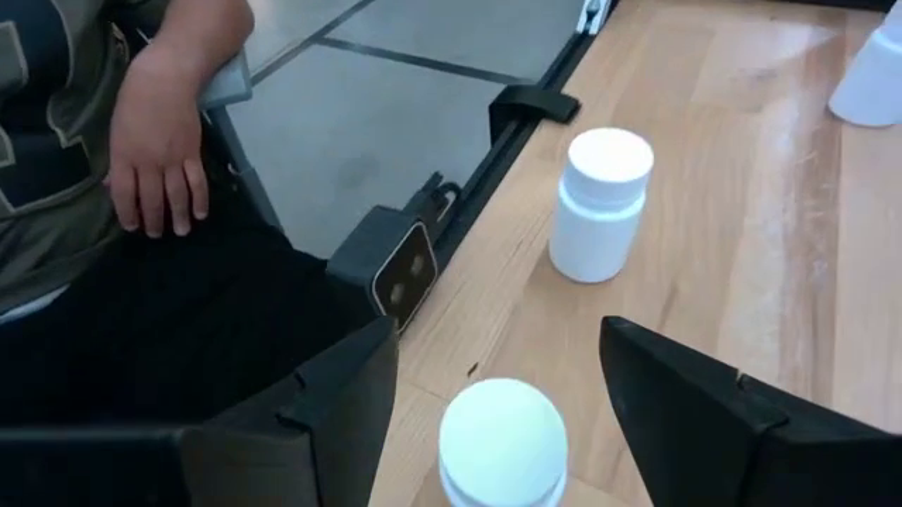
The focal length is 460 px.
My fingers reach the white bottle cap at (502, 431) once I move three millimetres to the right, thirty-two millimetres down and three millimetres forward.
